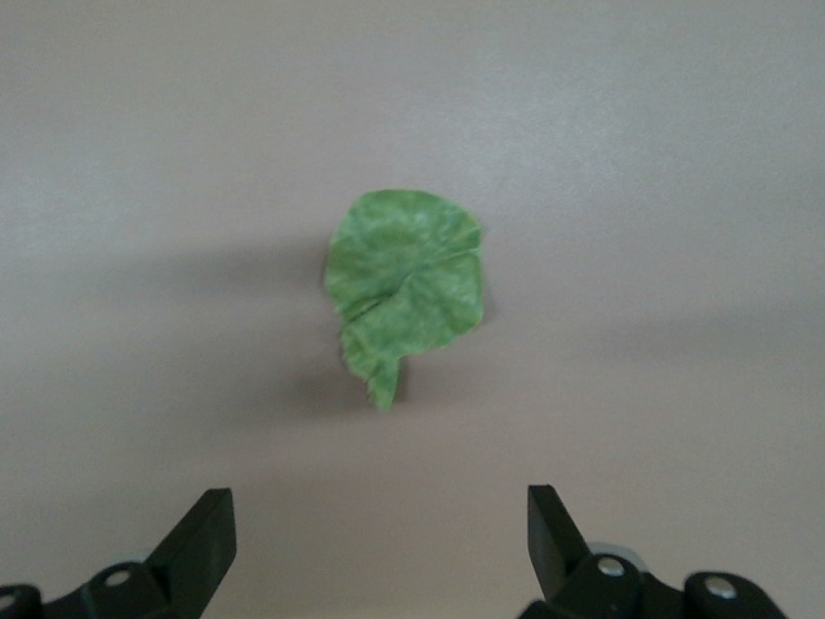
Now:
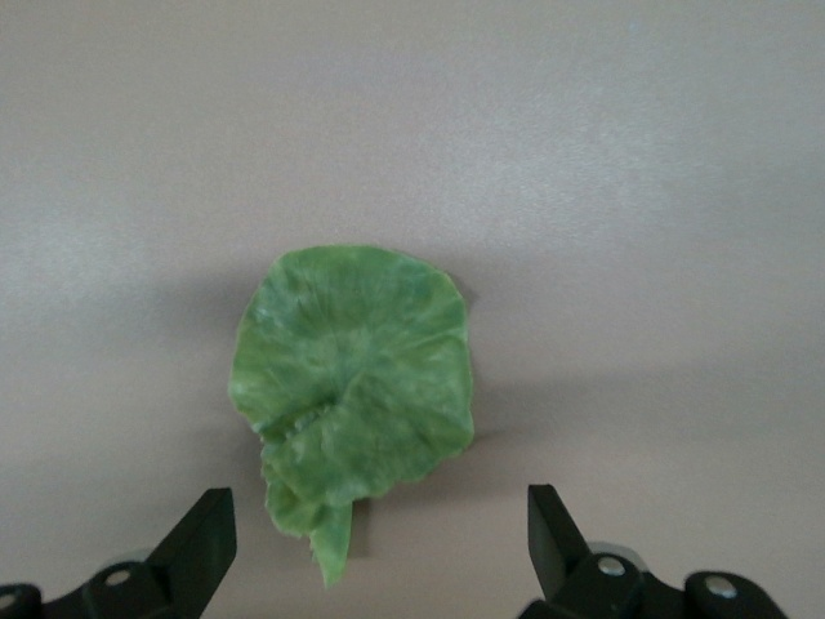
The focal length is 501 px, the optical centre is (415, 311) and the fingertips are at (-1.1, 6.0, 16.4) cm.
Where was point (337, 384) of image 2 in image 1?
[394, 281]
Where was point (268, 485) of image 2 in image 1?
[346, 345]
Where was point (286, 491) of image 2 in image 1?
[358, 349]
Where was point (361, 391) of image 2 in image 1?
[411, 285]
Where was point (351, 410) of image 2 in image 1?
[404, 297]
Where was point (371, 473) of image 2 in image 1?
[414, 339]
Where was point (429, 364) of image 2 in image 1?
[456, 270]
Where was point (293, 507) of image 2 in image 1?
[362, 359]
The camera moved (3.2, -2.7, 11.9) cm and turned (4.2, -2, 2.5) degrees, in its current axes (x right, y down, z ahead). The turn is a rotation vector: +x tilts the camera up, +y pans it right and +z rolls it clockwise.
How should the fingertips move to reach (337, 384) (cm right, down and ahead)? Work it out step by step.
Match in image 1: (394, 281)
Lens distortion: small
With the camera's turn undone = (394, 281) rotated by (-4.2, 2, -2.5) degrees = (411, 318)
Parallax in x = 411 − 337 = 74 px
Pixels from centre = 411 − 415 = -4 px
Depth = (focal length × move right − pixels from centre × move ahead) / parallax = (501 × 3.2 − (-4) × 11.9) / 74 = (1603.2 − (-47.6)) / 74 = 1650.8 / 74 = 22.3 cm
Right of the camera = (x − centre x) × depth / focal length = (337 − 415) × 22.3 / 501 = -3.5 cm
Down from the camera = (y − centre y) × depth / focal length = (384 − 311) × 22.3 / 501 = 3.2 cm
From the fingertips = (right, down, depth) − fingertips = (-3.5, 3.2, 22.3) − (-1.1, 6.0, 16.4) = (-2.4, -2.8, 5.9) cm
Between the fingers? no
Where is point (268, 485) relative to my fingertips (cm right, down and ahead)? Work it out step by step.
Match in image 1: (346, 345)
Lens distortion: small
With the camera's turn undone = (346, 345) rotated by (-4.2, 2, -2.5) degrees = (366, 385)
Parallax in y = 385 − 485 = -100 px
Pixels from centre = 385 − 311 = 74 px
Depth = (focal length × move down − pixels from centre × move ahead) / parallax = (501 × (-2.7) − 74 × 11.9) / (-100) = (-1352.7 − 880.6) / (-100) = -2233.3 / (-100) = 22.3 cm
Right of the camera = (x − centre x) × depth / focal length = (268 − 415) × 22.3 / 501 = -6.5 cm
Down from the camera = (y − centre y) × depth / focal length = (485 − 311) × 22.3 / 501 = 7.7 cm
From the fingertips = (right, down, depth) − fingertips = (-6.5, 7.7, 22.3) − (-1.1, 6.0, 16.4) = (-5.4, 1.7, 5.9) cm
Between the fingers? no
